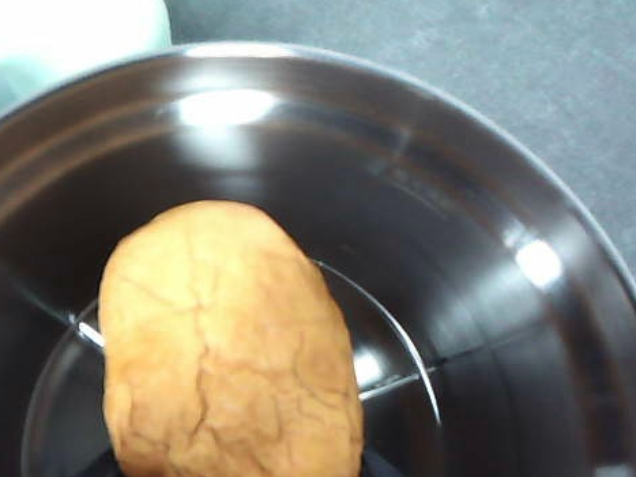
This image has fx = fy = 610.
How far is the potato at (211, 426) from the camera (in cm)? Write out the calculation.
Physical span ≈ 4.6 cm
Endpoints: (109, 433), (363, 418)
Apparent span = sqrt((363 - 109)^2 + (433 - 418)^2) = 254 px
Depth = focal length * physical span / apparent span = 610 * 4.6 / 254 = 11.0 cm
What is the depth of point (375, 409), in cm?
17.3
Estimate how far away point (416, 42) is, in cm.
29.6
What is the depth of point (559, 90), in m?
0.296
